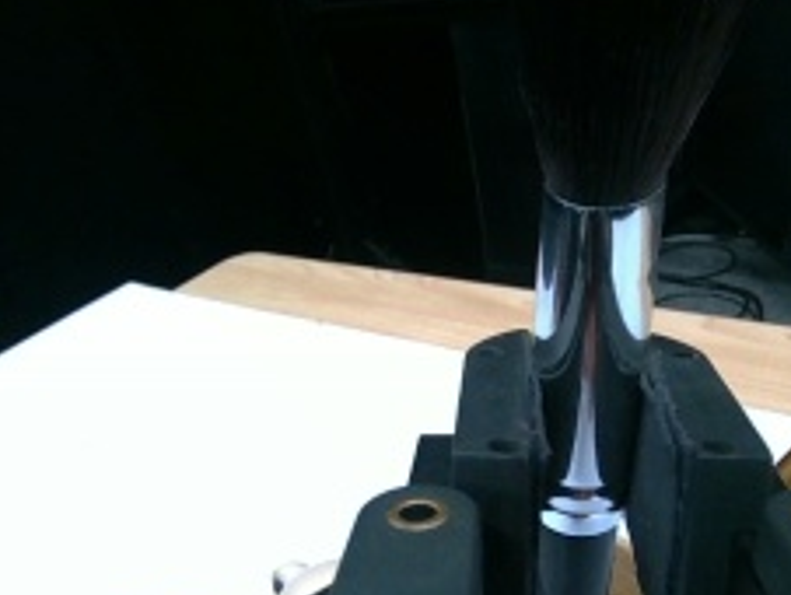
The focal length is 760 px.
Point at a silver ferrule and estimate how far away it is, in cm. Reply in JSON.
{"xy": [593, 292], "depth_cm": 8.7}
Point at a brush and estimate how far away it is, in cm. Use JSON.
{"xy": [614, 92], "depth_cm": 7.0}
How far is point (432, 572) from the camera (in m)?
0.064
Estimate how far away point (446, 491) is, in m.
0.075
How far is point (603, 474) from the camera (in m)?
0.097
